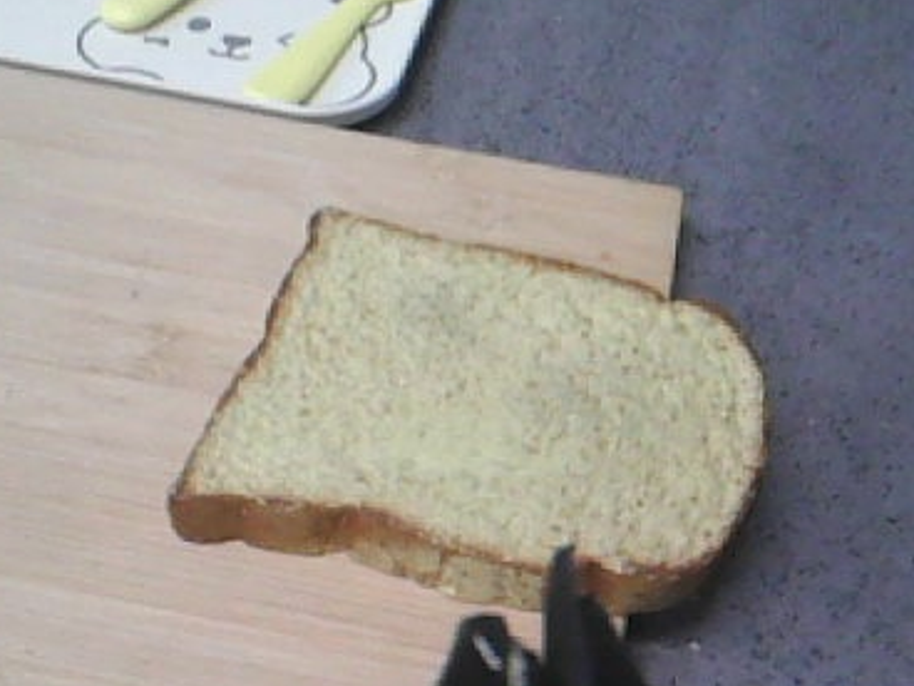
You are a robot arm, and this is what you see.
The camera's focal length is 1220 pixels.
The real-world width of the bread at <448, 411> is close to 13.9 cm.
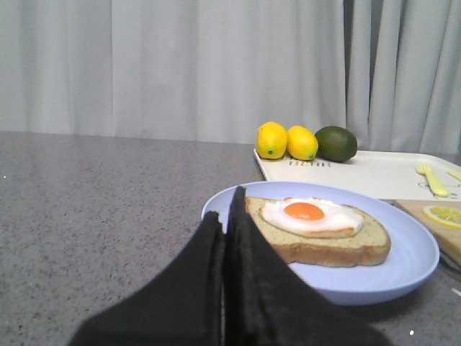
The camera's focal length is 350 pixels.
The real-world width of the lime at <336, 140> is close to 6.9 cm.
